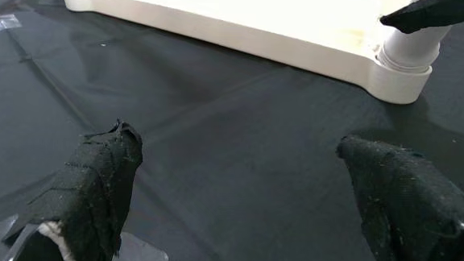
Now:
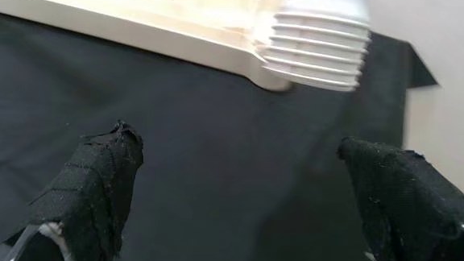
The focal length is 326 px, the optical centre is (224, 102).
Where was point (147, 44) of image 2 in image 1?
[250, 47]
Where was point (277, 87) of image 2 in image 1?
[397, 98]
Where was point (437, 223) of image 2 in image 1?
on the gripper
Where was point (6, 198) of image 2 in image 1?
hidden
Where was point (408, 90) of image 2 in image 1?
out of view
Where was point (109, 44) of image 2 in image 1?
[213, 47]
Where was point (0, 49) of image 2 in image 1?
[118, 49]
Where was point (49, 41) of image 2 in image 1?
[159, 43]
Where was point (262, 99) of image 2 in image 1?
[377, 111]
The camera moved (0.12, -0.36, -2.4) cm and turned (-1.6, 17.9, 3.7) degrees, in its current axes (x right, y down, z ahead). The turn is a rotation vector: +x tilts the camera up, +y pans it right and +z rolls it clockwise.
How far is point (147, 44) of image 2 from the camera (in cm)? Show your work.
Match in image 1: (250, 47)
Lens distortion: small
Corrected for the turn = (250, 47) rotated by (1.6, -17.9, -3.7) degrees = (143, 38)
Parallax in y = 38 - 44 = -6 px, too small to triangulate
Depth ~ 40.7 cm
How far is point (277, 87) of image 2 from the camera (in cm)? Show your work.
Match in image 1: (397, 98)
Lens distortion: small
Corrected for the turn = (397, 98) rotated by (1.6, -17.9, -3.7) degrees = (281, 83)
Parallax in x = 281 - 277 = 4 px, too small to triangulate
Depth ~ 37.7 cm
